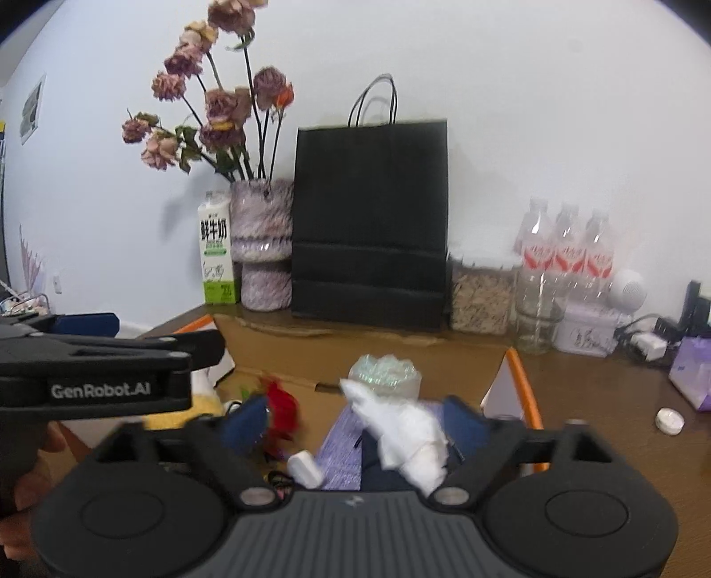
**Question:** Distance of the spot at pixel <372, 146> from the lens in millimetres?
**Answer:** 460 millimeters

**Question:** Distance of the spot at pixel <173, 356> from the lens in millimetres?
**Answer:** 115 millimeters

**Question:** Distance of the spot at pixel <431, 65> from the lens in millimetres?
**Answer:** 466 millimeters

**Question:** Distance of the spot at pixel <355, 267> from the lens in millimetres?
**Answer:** 525 millimeters

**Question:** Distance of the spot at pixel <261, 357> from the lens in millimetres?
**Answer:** 368 millimeters

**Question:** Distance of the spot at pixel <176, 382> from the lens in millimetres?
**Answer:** 114 millimeters

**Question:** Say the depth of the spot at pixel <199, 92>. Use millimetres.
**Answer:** 605 millimeters

